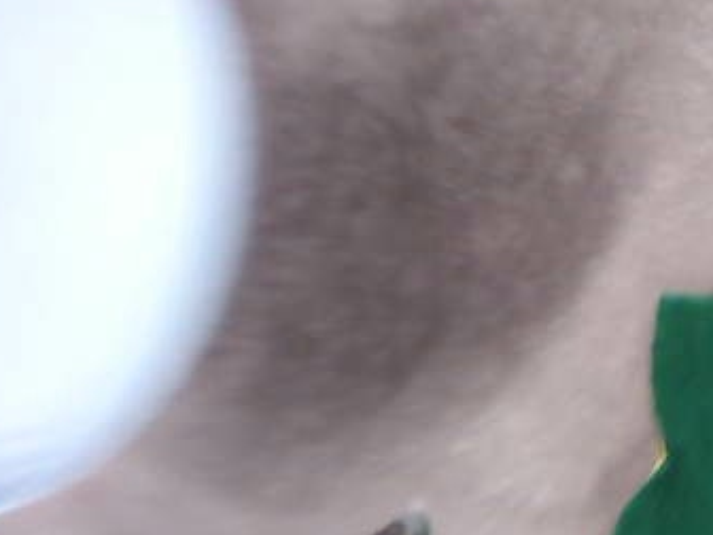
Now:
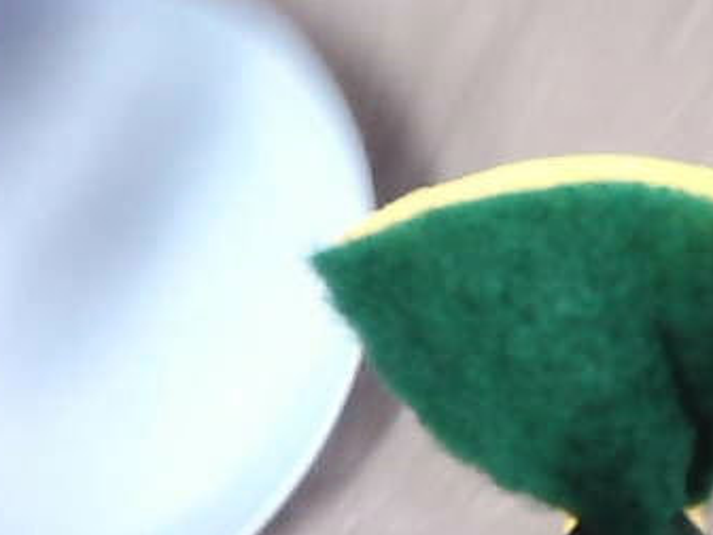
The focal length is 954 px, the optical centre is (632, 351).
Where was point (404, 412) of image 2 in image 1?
[519, 346]
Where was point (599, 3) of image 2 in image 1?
[674, 62]
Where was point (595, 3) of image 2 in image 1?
[671, 62]
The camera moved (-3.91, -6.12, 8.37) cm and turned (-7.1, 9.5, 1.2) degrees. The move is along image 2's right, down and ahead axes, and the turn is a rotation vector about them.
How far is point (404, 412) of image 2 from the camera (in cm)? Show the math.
In image 1: (519, 346)
Lens distortion: small
With the camera's turn undone = (519, 346) rotated by (7.1, -9.5, -1.2) degrees = (351, 229)
Disparity in y = 229 - 412 = -183 px
Pixels from centre = 229 - 351 = -122 px
Depth = (focal length * move down - pixels from centre * move ahead) / disparity = (954 * (-6.12) - (-122) * 8.37) / (-183) = (-5838.48 - (-1021.14)) / (-183) = -4817.34 / (-183) = 26.3 cm
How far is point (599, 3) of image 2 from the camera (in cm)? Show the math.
In image 1: (674, 62)
Lens distortion: small
With the camera's turn undone = (674, 62) rotated by (7.1, -9.5, -1.2) degrees = (506, -75)
Disparity in x = 506 - 599 = -93 px
Pixels from centre = 506 - 632 = -126 px
Depth = (focal length * move right - pixels from centre * move ahead) / disparity = (954 * (-3.91) - (-126) * 8.37) / (-93) = (-3730.14 - (-1054.62)) / (-93) = -2675.52 / (-93) = 28.8 cm
